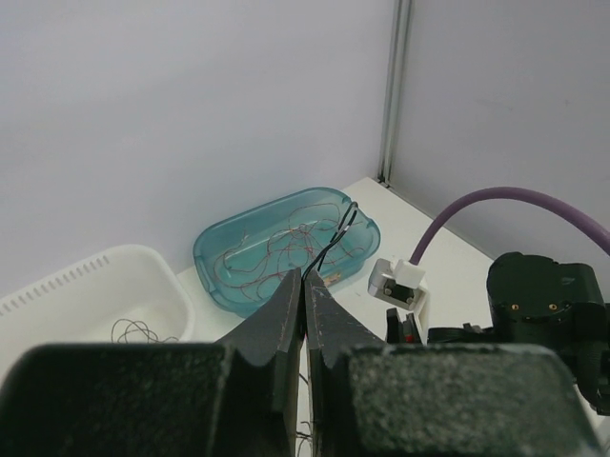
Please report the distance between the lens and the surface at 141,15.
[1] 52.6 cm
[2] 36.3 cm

[1]

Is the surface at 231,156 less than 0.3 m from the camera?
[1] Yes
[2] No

[2]

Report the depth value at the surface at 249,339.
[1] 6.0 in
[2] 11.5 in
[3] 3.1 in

[3]

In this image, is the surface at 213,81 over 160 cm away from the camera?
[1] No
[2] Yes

[1]

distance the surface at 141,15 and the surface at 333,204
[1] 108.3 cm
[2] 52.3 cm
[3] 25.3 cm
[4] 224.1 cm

[2]

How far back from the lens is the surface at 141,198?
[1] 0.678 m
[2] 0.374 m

[1]

